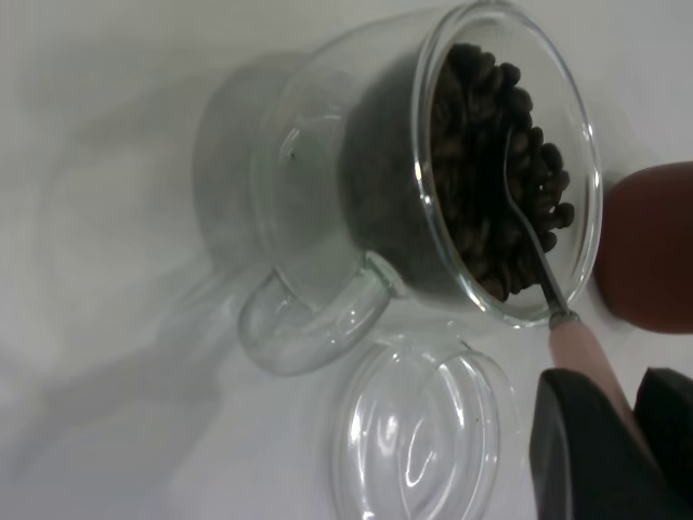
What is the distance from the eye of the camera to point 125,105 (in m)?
0.197

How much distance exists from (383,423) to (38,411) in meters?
0.126

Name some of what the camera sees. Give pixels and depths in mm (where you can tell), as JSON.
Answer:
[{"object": "spoon", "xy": [531, 233]}, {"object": "cup lid", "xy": [418, 433], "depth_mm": 267}, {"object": "beans", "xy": [483, 172]}, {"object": "coffee cup", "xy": [324, 216]}]

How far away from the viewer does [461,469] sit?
284 millimetres

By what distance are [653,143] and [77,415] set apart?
0.389 meters

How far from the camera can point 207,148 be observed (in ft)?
0.699

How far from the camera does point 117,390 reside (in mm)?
187

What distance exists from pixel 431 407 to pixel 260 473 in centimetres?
8.4

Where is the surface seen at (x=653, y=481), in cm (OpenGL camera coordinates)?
(3.9, -2.8, -8.6)

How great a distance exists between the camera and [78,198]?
0.606 ft

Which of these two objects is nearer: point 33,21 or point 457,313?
point 33,21

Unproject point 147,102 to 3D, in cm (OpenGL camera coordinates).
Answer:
(-6.2, 5.0, -20.2)

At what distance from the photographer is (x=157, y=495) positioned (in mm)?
193

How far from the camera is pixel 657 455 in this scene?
0.388ft

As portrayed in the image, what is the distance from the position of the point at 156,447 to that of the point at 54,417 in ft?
0.101

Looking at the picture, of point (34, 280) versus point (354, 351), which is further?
point (354, 351)

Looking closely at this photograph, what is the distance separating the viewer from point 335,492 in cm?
23.6

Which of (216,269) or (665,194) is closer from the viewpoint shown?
(216,269)
